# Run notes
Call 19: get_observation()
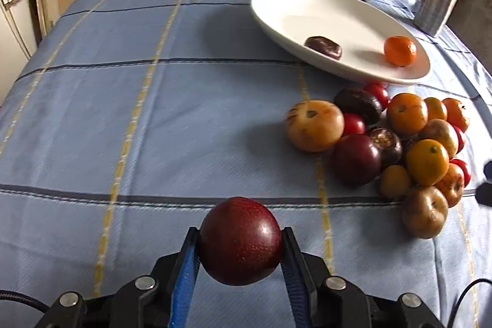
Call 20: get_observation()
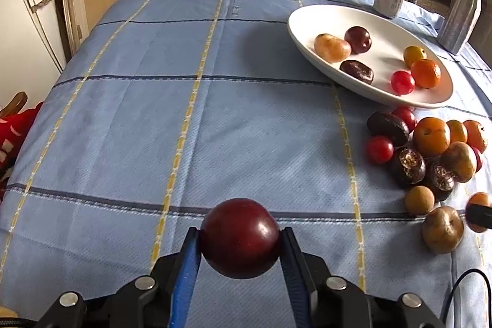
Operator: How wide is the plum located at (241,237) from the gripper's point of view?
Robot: 36 millimeters
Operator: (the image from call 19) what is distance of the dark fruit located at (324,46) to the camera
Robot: 238 millimeters
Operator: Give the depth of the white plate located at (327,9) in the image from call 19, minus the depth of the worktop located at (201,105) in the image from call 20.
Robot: 80 millimeters
